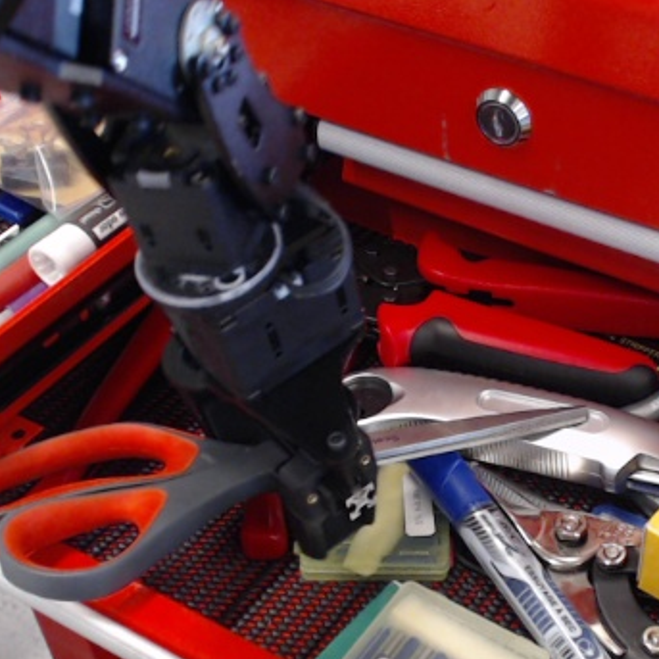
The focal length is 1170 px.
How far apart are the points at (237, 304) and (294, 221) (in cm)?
3.2
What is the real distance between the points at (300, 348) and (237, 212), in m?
0.055
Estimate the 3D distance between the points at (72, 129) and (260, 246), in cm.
5.6
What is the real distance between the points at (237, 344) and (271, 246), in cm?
2.9
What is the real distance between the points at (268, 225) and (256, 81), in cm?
3.9
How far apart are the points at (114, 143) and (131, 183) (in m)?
0.018
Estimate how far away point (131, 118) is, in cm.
30.2
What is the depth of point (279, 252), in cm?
31.1
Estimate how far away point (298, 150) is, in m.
0.307
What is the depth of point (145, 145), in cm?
29.0
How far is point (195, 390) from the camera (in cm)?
38.0
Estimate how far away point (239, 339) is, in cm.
32.1
